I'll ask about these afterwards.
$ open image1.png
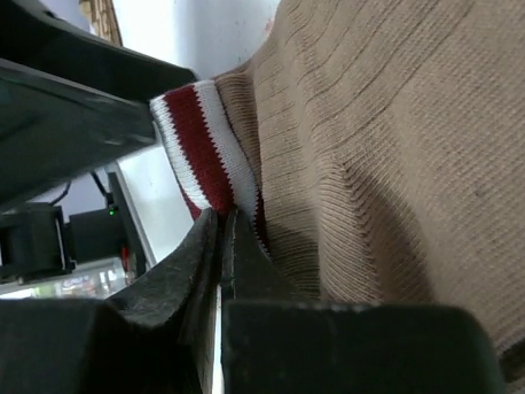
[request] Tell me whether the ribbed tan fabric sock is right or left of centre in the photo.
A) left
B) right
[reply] B) right
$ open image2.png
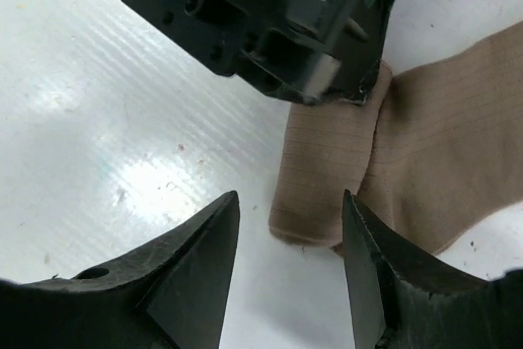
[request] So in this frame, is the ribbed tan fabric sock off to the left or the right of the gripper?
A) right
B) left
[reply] A) right
